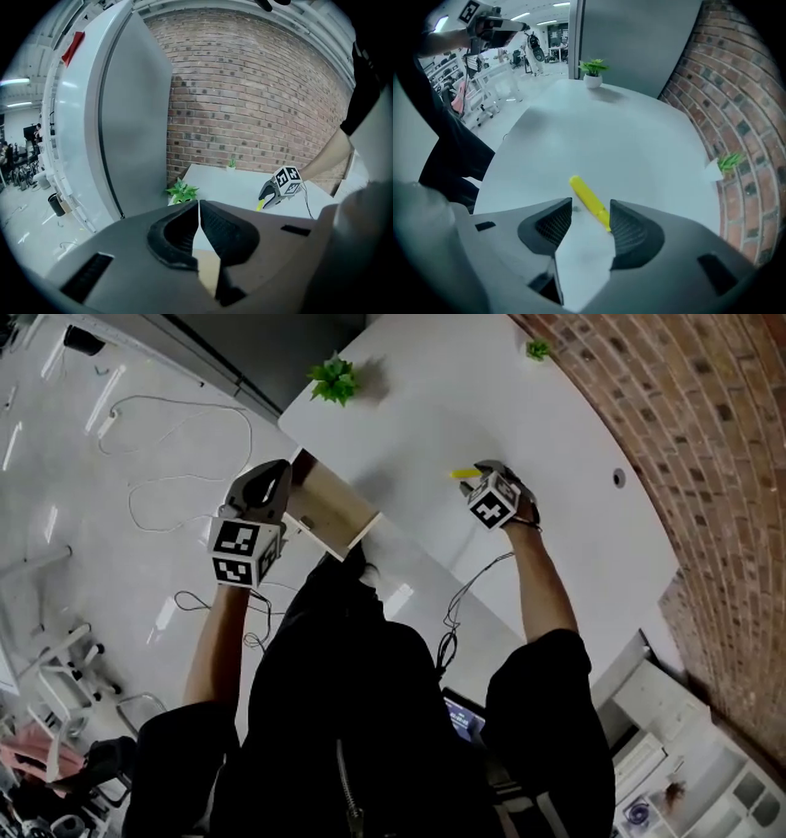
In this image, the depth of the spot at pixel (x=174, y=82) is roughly 594 mm.
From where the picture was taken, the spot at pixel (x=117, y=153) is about 253 mm away.
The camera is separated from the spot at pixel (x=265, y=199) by 383 mm.
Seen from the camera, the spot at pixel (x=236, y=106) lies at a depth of 601 mm.
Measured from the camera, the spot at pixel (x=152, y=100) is 398 mm away.
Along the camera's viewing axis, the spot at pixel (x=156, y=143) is 519 mm out.
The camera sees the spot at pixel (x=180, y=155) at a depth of 759 mm.
